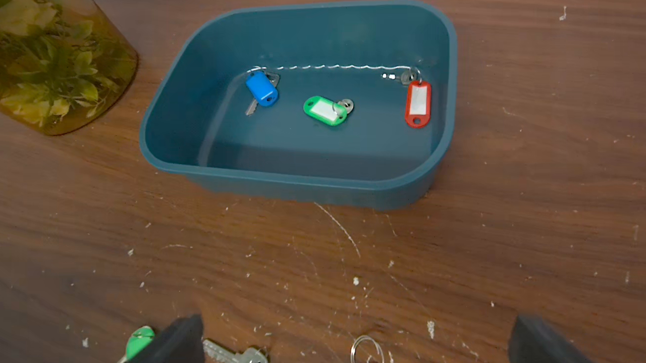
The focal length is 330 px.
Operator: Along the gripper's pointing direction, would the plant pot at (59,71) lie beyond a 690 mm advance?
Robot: nope
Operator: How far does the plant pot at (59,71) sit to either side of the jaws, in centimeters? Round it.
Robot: 31 cm left
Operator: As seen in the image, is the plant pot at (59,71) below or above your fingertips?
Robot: above
